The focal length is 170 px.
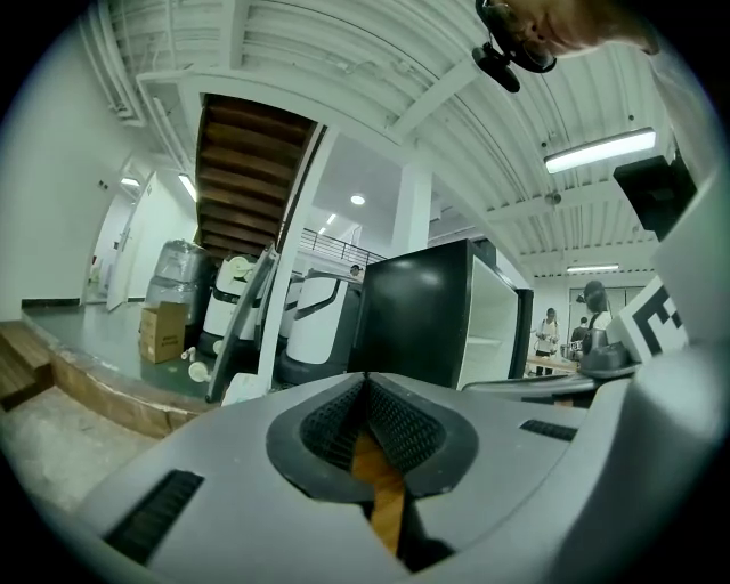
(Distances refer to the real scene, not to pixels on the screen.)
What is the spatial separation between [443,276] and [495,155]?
117.53 inches

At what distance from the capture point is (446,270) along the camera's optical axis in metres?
0.39

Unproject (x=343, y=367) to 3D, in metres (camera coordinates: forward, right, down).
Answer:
(1.863, -0.249, 0.902)

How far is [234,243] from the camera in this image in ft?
9.78

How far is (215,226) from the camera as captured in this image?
2.62 metres

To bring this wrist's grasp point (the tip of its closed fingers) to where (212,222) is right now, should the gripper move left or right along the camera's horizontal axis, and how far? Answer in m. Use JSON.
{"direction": "left", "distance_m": 3.011}

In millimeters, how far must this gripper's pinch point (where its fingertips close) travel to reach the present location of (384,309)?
447

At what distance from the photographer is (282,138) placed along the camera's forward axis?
1.90m

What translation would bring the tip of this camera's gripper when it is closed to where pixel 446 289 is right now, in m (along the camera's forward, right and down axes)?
(0.267, 0.180, -0.054)

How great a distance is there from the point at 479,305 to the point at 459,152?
2634mm

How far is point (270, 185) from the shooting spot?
7.874 ft

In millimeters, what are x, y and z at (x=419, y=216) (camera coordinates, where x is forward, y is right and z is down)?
(1875, 628, -863)

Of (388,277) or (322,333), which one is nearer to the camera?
(388,277)

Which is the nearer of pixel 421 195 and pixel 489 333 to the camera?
pixel 489 333

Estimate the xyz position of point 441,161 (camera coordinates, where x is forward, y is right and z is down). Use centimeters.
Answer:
(222.5, 121.4, -204.4)

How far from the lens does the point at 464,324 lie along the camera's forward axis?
331 mm

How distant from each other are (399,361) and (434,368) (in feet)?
0.37

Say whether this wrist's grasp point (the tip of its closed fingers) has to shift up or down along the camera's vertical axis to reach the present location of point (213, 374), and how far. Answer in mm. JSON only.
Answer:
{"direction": "down", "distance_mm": 645}

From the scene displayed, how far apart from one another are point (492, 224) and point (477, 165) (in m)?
1.53

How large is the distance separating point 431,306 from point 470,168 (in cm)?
311.5

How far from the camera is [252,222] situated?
109.30 inches

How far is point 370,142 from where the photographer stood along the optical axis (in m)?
1.86

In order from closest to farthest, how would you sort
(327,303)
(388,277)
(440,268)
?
(440,268) → (388,277) → (327,303)

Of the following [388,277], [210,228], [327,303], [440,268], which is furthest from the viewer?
[210,228]

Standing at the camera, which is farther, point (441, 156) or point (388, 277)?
point (441, 156)

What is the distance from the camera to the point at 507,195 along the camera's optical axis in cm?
245.9

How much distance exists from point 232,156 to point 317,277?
8.033 feet
